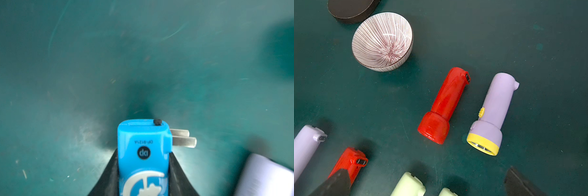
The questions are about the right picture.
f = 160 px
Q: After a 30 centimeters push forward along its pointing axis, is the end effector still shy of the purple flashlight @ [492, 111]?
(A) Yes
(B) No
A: B
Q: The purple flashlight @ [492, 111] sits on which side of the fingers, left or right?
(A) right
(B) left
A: A
